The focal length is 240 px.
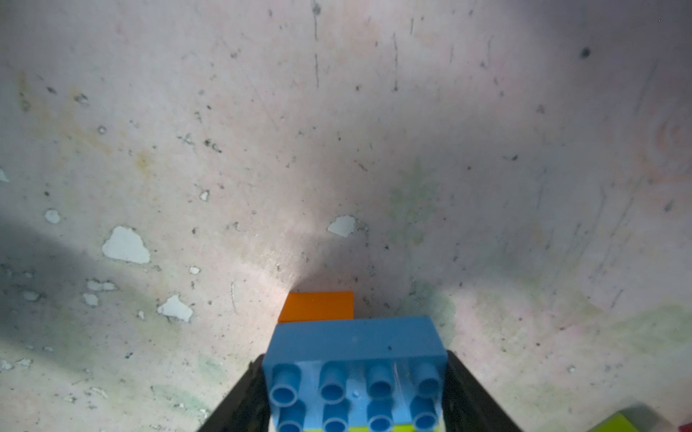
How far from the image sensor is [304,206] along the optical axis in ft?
0.34

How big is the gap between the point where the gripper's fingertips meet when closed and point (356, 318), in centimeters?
2.6

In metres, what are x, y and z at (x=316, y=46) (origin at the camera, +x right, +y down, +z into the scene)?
(-0.011, -0.058, 0.085)

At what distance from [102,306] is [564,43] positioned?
22.2 cm

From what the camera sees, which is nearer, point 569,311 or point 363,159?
point 363,159

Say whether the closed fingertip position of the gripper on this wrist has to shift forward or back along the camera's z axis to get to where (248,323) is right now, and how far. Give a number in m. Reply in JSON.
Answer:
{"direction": "forward", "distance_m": 0.027}

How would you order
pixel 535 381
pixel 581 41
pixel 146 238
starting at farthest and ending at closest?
pixel 535 381
pixel 146 238
pixel 581 41

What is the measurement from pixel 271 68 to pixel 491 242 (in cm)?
11.0

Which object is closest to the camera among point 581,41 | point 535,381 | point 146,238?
point 581,41

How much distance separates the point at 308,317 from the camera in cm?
9.9

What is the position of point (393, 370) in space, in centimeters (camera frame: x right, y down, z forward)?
(1.4, 4.4, 7.8)

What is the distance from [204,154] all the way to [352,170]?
0.06 metres

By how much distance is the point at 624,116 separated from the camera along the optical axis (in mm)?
90

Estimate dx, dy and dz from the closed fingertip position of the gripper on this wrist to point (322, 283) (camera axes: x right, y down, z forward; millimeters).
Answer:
(-13, -24, 19)

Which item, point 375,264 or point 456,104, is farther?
point 375,264

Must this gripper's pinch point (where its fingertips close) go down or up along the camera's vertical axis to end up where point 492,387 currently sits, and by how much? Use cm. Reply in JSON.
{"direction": "down", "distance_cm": 3.4}

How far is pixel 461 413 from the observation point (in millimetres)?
74

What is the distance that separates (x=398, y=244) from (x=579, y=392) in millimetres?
134

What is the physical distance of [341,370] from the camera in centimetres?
7.8

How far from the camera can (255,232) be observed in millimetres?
107

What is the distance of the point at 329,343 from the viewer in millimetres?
83

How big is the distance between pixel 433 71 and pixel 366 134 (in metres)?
0.03

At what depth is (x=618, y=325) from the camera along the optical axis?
119 mm

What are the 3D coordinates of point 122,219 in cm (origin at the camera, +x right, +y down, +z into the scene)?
(-10.0, -0.2, 10.6)

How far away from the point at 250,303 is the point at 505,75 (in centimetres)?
13.9

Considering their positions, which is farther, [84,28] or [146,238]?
[146,238]

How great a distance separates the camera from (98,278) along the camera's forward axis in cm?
11.6
